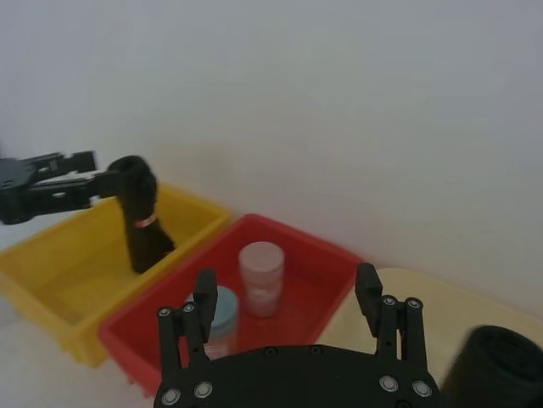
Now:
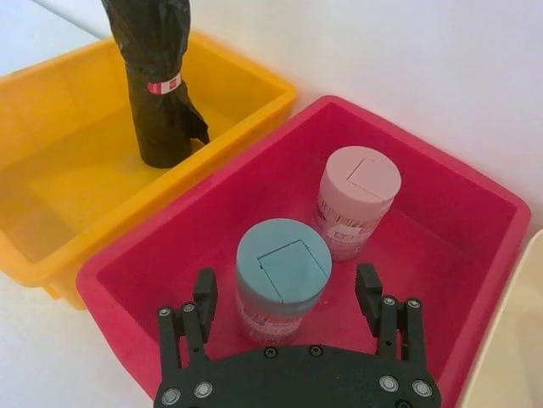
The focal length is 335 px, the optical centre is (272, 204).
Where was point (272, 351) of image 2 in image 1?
on the gripper
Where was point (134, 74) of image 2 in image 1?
[127, 218]
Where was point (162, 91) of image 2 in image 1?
[143, 225]
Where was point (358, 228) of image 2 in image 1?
[264, 289]
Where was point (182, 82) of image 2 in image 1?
[157, 218]
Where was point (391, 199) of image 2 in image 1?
[279, 267]
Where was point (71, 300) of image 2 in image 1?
[89, 358]
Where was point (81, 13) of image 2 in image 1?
hidden
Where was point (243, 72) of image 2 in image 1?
[195, 206]
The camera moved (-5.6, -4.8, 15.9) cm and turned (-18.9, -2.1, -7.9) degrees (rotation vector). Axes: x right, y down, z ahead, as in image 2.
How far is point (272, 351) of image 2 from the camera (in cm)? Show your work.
Same point in image 1: it moves with the camera, so can't triangulate
Estimated depth ~ 11.2 cm
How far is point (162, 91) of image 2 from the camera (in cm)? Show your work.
Same point in image 1: (143, 225)
Lens distortion: small
Without the rotation = (143, 225) rotated by (18.9, 2.1, 7.9) degrees = (158, 95)
Shift in x = 158 - 162 = -4 px, too small to triangulate
Estimated depth ~ 24.1 cm
